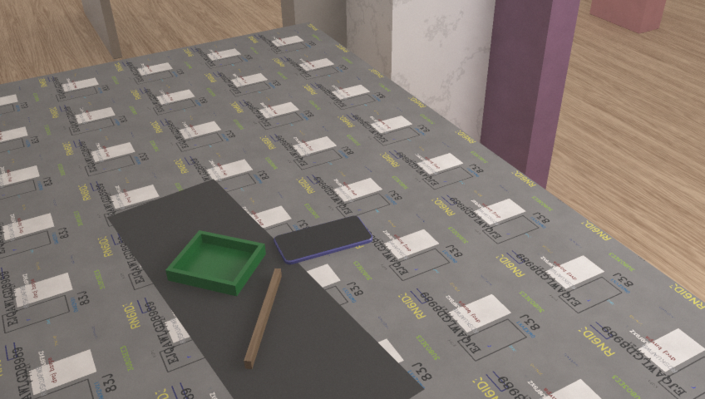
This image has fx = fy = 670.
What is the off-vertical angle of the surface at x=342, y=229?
Roughly 90 deg.

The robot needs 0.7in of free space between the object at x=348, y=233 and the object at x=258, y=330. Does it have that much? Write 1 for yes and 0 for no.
1

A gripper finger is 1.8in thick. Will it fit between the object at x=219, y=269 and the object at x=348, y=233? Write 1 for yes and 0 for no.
0

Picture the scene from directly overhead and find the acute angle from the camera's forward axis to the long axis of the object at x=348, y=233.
Roughly 68 deg.

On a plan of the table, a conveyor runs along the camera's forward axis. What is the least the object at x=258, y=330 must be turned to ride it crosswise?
Roughly 83 deg.

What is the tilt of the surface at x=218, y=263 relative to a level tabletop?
Roughly 0 deg.

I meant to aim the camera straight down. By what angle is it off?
Roughly 55 deg.

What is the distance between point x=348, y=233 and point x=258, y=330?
Roughly 10.5in.

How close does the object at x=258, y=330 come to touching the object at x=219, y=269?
Roughly 1.5in.

